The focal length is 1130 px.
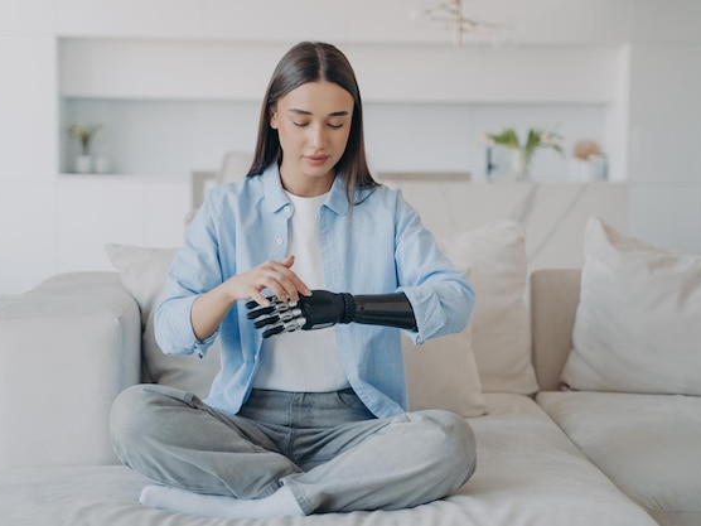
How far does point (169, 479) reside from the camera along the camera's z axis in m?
1.95

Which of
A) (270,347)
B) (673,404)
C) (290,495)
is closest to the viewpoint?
(290,495)

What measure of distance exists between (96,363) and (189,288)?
0.83 ft

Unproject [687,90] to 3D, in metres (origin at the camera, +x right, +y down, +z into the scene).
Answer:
(2.17, -1.11, 7.26)

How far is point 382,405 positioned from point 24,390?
0.70m

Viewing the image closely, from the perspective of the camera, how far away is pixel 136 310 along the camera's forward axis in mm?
2475

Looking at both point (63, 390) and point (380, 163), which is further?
point (380, 163)

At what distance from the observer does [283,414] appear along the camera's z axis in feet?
7.02

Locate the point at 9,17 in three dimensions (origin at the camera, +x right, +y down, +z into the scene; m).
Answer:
(-2.08, -1.50, 6.90)

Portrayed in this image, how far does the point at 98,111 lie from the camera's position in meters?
7.50

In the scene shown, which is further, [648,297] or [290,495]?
[648,297]

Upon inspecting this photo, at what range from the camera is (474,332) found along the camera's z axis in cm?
277

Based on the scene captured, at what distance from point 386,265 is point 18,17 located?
5.32 m

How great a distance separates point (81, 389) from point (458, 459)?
2.58 feet

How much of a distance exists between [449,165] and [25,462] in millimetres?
5772

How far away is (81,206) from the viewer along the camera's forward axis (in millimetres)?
7078

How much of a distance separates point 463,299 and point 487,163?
18.6 ft

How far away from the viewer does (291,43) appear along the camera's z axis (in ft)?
23.4

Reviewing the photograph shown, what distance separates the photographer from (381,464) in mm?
1899

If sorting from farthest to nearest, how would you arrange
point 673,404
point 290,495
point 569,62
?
point 569,62, point 673,404, point 290,495

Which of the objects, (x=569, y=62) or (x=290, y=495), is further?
(x=569, y=62)

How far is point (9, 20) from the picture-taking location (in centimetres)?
690

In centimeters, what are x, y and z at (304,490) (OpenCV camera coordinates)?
(-8, 37, 185)
